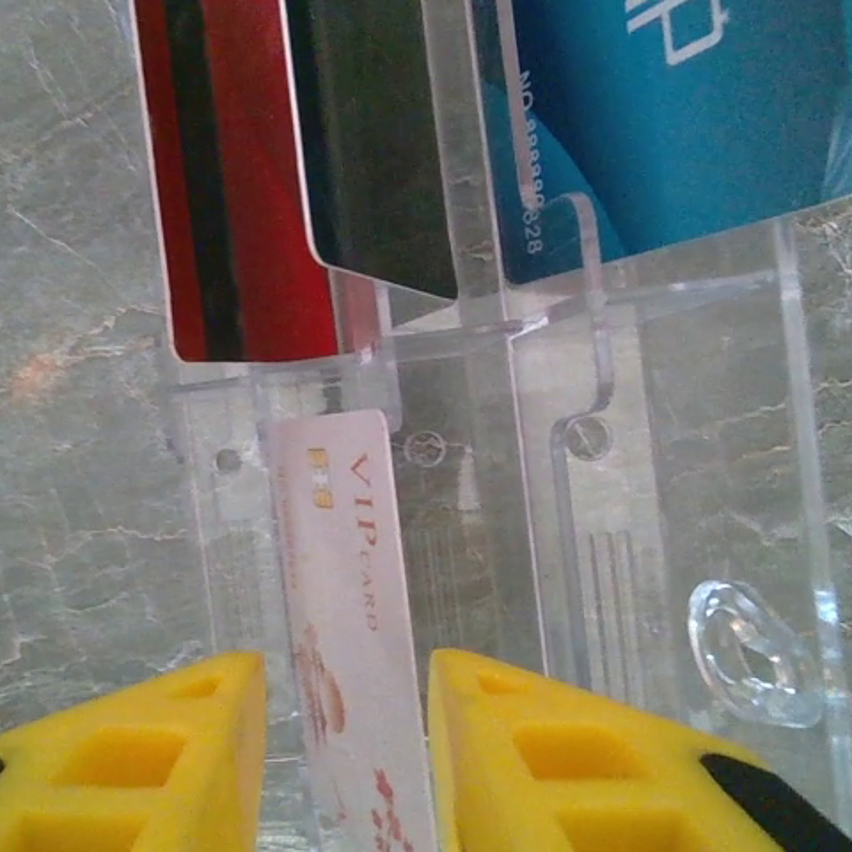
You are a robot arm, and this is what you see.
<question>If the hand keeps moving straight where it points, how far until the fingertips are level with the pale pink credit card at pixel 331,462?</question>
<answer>For the fingertips to be even with the pale pink credit card at pixel 331,462, the arm must advance 3.7 cm.</answer>
